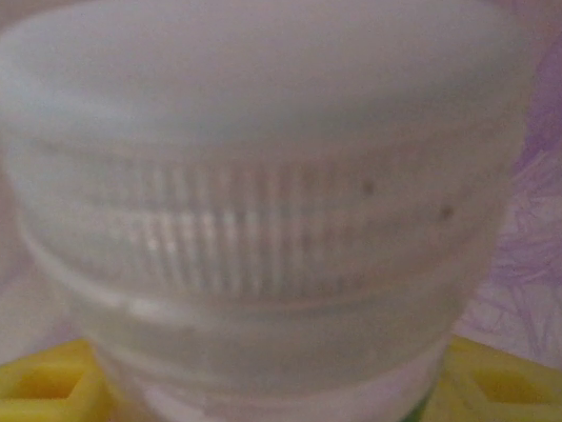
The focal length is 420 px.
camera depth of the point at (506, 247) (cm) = 21.9
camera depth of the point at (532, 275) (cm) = 21.6
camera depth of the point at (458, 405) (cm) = 6.2
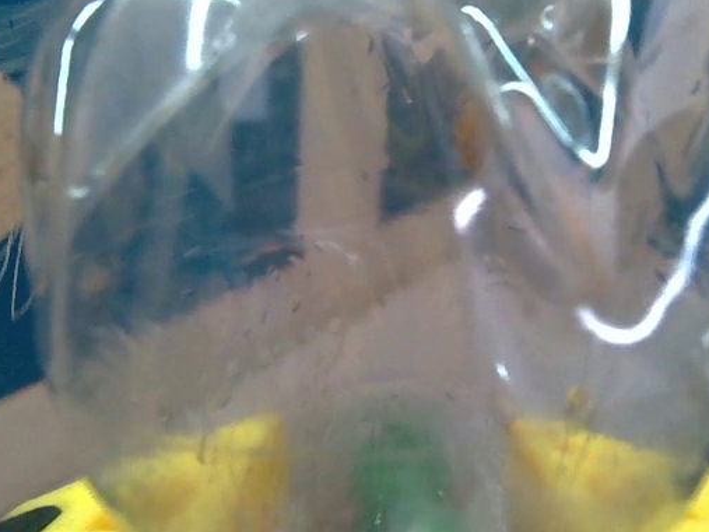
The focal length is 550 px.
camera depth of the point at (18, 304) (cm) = 45.1
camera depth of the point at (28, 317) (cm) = 46.3
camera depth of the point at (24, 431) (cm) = 52.4
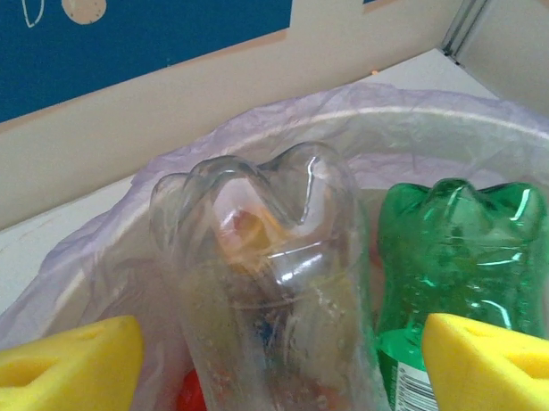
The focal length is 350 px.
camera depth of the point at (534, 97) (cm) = 60.8
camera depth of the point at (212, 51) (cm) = 41.3
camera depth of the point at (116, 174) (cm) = 48.0
